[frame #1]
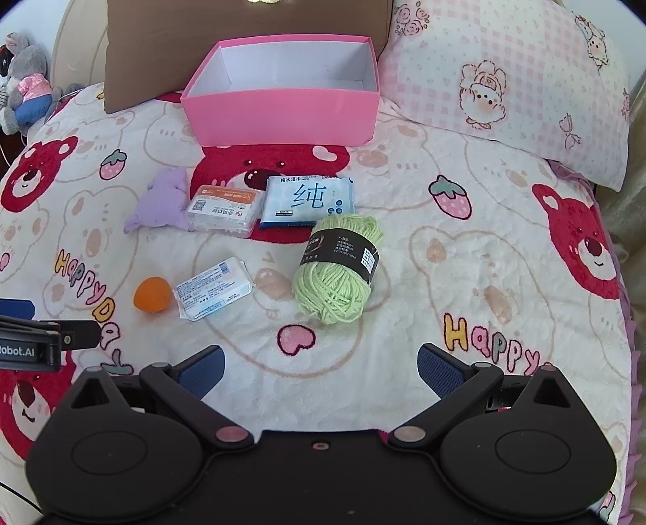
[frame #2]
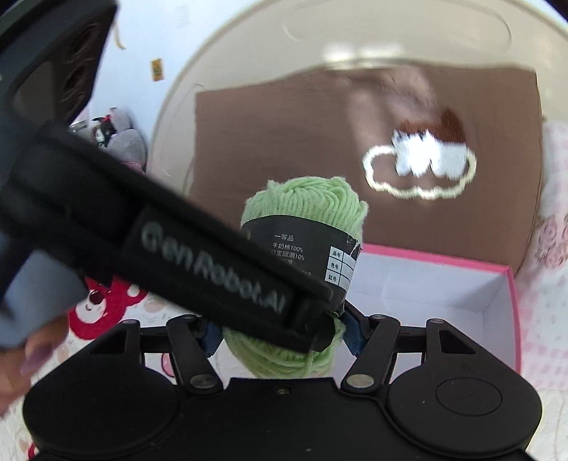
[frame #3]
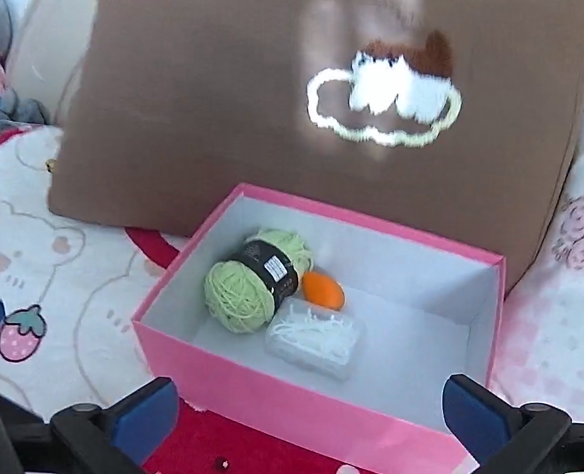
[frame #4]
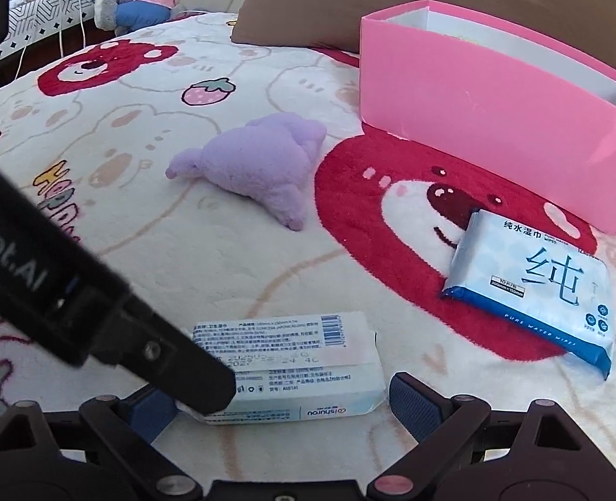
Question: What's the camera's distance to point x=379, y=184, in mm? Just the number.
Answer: 271

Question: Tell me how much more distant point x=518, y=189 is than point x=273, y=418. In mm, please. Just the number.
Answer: 148

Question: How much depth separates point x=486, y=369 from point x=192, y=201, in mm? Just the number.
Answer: 81

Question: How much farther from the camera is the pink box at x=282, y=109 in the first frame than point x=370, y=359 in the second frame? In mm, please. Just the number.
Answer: 307

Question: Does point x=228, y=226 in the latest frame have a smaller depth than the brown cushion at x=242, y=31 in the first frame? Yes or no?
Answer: Yes.

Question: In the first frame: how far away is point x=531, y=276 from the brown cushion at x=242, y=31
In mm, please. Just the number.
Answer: 641

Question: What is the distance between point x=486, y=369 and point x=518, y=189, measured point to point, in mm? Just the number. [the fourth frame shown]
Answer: 188

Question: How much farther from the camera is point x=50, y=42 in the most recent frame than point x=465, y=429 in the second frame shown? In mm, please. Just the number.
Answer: 772

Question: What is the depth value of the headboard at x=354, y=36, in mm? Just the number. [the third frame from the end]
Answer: 355

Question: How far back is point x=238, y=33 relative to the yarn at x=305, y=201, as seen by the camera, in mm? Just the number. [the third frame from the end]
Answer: 349

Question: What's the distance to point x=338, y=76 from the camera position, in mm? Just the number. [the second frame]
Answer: 367

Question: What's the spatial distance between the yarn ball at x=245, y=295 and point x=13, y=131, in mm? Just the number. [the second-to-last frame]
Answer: 665

